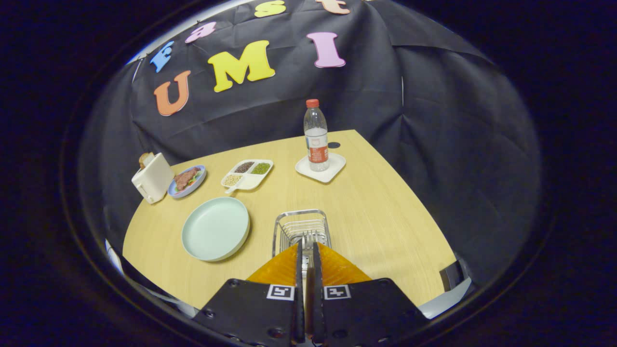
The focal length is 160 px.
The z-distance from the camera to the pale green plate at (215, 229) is 30.6 centimeters.
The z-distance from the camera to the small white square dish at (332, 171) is 45.3 centimeters.
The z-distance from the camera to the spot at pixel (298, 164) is 49.7 centimeters.
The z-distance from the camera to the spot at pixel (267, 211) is 35.3 centimeters.
